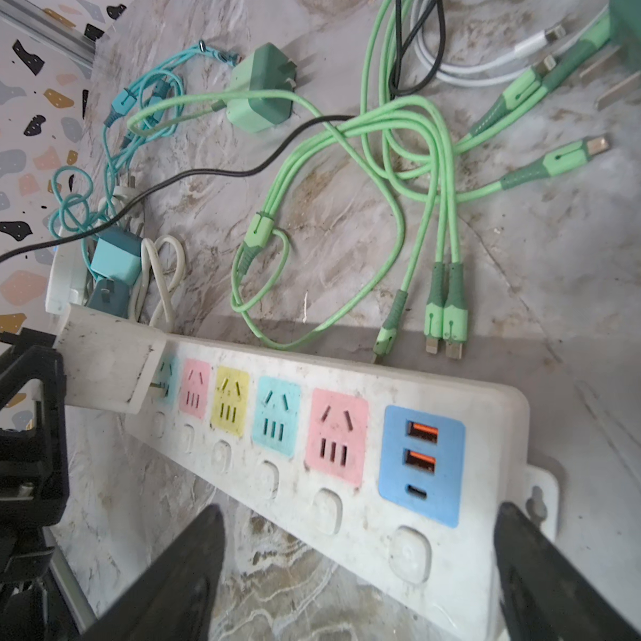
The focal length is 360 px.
70 millimetres forward along the gripper axis — would that still leave it short of the power strip @ [373, 457]?
nope
Is the gripper pointing at the power strip @ [373, 457] tightly enough, meaning within 8 millimetres?
nope
